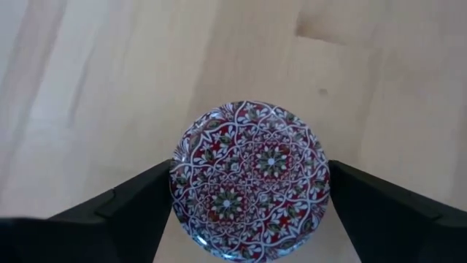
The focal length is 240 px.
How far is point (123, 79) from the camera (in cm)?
13.8
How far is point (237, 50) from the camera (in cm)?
13.6
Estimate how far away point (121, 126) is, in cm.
13.5
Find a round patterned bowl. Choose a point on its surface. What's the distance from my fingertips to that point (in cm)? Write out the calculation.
Where the fingertips would meet: pixel (255, 170), depth ≈ 10.9 cm
Round patterned bowl: pixel (250, 169), depth ≈ 9.0 cm
Forward = object depth − fingertip depth = 9.0 − 10.9 = -1.9 cm
Right of the fingertips ≈ -0.4 cm
Down from the fingertips ≈ -0.4 cm
Total distance = √(forward² + right² + down²) = √((-1.9)² + (-0.4)² + (-0.4)²) = 2.0 cm
